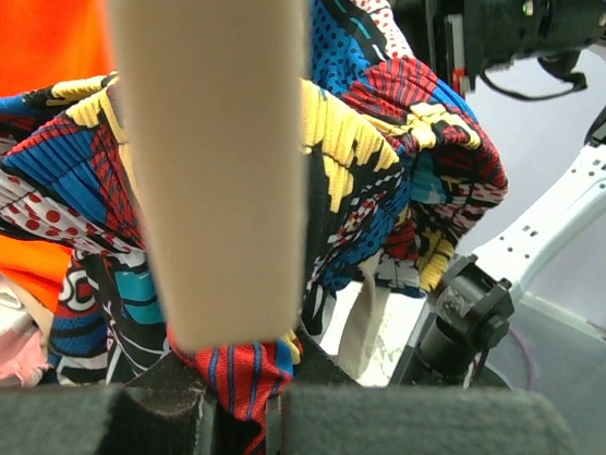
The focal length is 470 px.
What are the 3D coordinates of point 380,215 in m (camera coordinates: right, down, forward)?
(0.018, -0.003, 0.113)

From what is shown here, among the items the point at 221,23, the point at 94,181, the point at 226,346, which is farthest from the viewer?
the point at 94,181

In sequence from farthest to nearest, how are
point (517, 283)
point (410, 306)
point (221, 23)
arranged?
1. point (410, 306)
2. point (517, 283)
3. point (221, 23)

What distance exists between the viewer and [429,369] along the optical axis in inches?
23.05

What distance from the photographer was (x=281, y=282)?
69 millimetres

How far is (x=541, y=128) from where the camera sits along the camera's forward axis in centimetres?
72.2

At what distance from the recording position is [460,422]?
32mm

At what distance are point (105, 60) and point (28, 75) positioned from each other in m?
0.061

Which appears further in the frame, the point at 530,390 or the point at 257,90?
the point at 530,390

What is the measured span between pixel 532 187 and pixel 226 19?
799 millimetres

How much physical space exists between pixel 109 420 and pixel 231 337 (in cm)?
4.4

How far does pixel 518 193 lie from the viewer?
770 mm

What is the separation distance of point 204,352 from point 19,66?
373 millimetres

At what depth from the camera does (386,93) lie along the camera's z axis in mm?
120

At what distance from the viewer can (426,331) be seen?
63.7cm

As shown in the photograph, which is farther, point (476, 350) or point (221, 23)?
point (476, 350)

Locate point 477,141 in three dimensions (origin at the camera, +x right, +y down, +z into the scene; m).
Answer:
(0.040, -0.020, 0.111)

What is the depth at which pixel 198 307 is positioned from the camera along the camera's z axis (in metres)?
0.069

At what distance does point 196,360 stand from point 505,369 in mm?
663

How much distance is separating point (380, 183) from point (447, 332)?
0.503m

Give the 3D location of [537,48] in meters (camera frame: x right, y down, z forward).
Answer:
(0.150, -0.114, 0.311)

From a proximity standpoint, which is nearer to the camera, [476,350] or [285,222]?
[285,222]

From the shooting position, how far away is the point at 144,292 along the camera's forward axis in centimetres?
11.8
